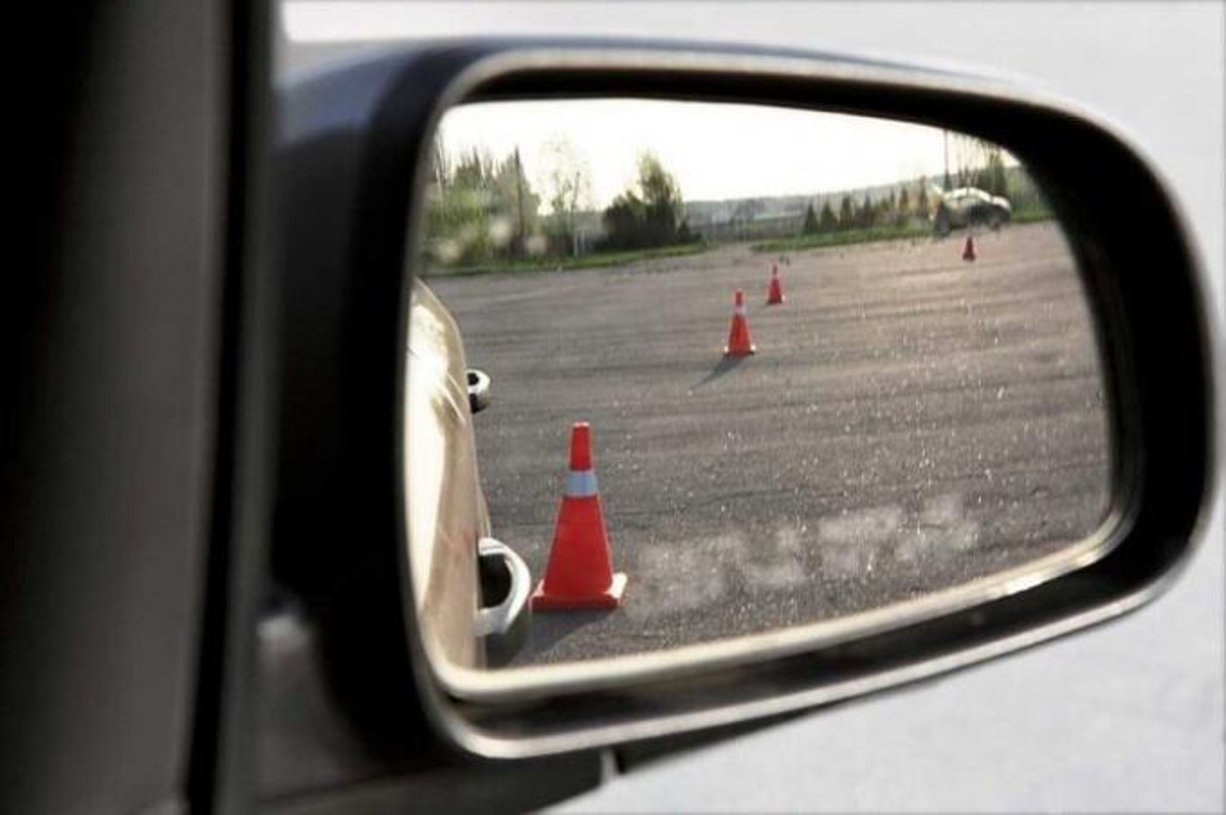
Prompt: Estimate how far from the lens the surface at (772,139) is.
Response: Estimated at 81.9 centimeters.

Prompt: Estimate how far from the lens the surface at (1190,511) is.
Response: Estimated at 91.7 centimeters.

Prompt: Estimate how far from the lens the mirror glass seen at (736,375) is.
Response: Estimated at 80.7 centimeters.

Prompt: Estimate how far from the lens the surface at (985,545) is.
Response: Estimated at 88.2 centimeters.

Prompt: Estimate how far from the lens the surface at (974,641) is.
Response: Estimated at 80.3 centimeters.

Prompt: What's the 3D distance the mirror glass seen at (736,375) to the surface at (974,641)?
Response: roughly 9.5 centimeters

